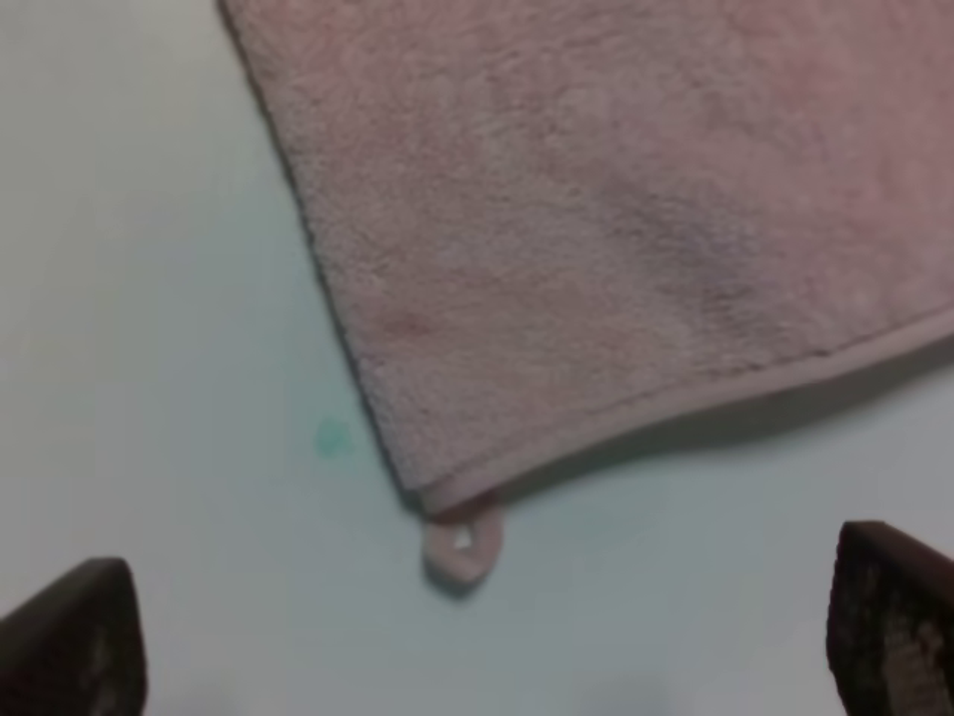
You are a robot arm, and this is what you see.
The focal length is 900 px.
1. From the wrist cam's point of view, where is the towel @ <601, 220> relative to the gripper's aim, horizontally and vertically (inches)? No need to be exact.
1 in to the right; 1 in up
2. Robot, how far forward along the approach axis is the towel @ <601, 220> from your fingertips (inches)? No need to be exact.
4 in
